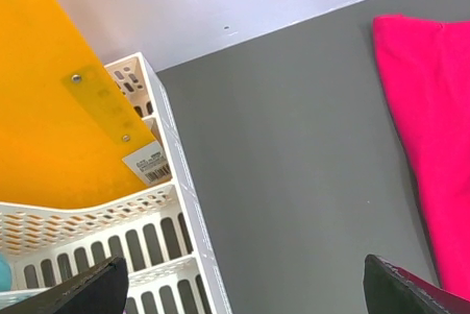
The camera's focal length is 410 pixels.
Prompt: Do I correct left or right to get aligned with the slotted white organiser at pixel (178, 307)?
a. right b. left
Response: b

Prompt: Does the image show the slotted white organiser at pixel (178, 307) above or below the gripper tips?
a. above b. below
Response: b

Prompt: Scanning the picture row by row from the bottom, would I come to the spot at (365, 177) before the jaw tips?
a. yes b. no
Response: b

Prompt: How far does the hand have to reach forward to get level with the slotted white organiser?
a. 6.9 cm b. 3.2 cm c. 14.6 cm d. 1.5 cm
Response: c

